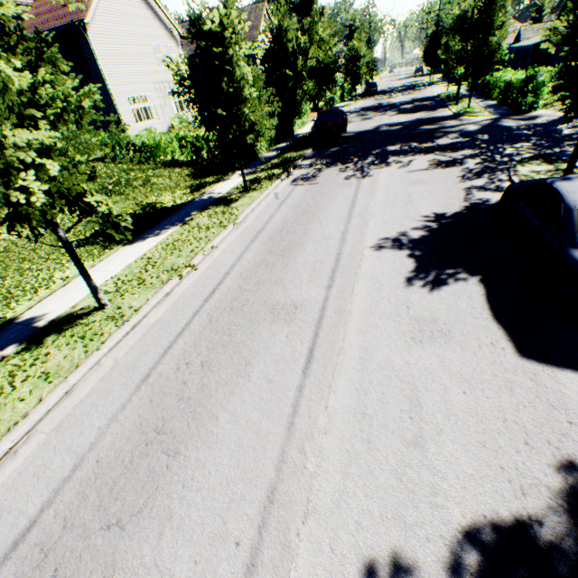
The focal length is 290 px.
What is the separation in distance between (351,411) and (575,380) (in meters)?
3.08

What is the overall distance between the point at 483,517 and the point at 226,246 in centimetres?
791

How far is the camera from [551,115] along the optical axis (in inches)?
661

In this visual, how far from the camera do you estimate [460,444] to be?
11.5 feet

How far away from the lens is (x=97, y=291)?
21.1 feet

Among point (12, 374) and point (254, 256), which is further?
point (254, 256)

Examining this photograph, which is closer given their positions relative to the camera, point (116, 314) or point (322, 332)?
point (322, 332)

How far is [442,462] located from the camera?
132 inches

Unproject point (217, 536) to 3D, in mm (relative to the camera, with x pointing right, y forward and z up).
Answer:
(-768, 3090, -2641)

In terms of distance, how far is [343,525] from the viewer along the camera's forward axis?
9.91 ft

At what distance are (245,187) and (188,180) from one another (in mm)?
4437

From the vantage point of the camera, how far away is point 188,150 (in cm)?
1816

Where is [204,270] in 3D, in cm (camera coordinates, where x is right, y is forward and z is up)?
(-227, 777, 50)

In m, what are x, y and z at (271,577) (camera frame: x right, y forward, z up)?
(-0.17, 2.78, -2.77)

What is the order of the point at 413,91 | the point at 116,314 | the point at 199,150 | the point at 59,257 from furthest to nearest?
the point at 413,91, the point at 199,150, the point at 59,257, the point at 116,314

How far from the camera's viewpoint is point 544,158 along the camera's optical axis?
11.0 metres

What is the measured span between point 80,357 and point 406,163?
13.9 m

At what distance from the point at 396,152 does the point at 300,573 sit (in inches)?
655

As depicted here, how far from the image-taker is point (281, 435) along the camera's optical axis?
3.87 meters

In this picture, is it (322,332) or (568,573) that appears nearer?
(568,573)

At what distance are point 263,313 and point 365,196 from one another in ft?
22.5

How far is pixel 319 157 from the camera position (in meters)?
16.4

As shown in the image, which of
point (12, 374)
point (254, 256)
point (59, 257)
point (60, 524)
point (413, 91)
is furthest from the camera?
point (413, 91)
